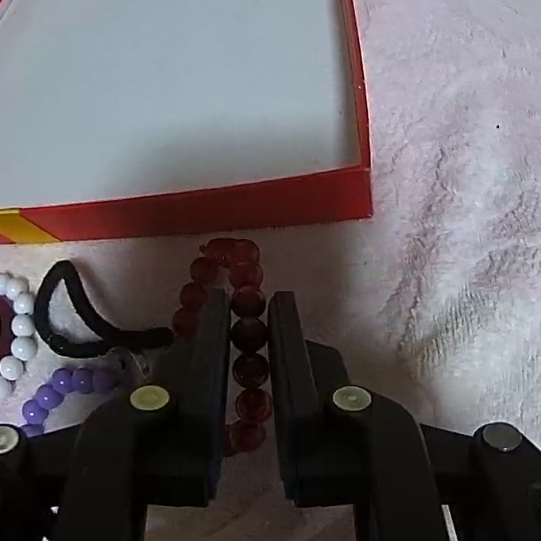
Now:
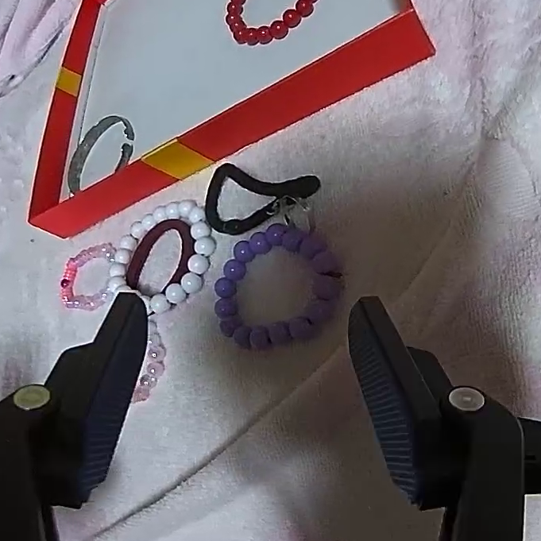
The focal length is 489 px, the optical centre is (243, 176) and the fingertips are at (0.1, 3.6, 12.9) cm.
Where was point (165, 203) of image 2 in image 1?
out of view
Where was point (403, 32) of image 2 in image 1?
[341, 185]
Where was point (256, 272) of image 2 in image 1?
[69, 409]
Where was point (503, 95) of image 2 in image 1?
[439, 314]
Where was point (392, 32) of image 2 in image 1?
[330, 183]
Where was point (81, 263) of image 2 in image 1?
out of view
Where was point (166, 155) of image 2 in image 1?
[2, 220]
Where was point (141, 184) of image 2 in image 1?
out of view
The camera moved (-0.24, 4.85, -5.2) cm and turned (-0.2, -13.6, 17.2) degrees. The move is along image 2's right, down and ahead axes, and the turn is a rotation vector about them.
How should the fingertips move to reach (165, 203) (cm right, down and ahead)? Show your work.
Match in image 1: out of view, so can't triangulate
Estimated depth ≈ 27.0 cm
Right of the camera = (x − centre x) × depth ÷ focal length = (165 − 243) × 27.0 ÷ 489 = -4.3 cm
Down from the camera = (y − centre y) × depth ÷ focal length = (203 − 176) × 27.0 ÷ 489 = 1.5 cm
Offset = (right, down, depth) − fingertips = (-4.3, 1.5, 27.0) − (0.1, 3.6, 12.9) = (-4.4, -2.1, 14.1) cm
If I closed now, would that point be between the fingertips? no
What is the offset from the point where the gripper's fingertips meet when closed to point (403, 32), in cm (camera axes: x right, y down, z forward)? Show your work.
Match in image 1: (341, 185)
Lens distortion: too large to triangulate
Estimated depth ≈ 19.0 cm
Right of the camera ≈ 6.7 cm
Down from the camera ≈ -6.0 cm
Offset = (right, down, depth) − fingertips = (6.7, -6.0, 19.0) − (0.1, 3.6, 12.9) = (6.6, -9.6, 6.1) cm
If I closed now, would that point be between the fingertips? no
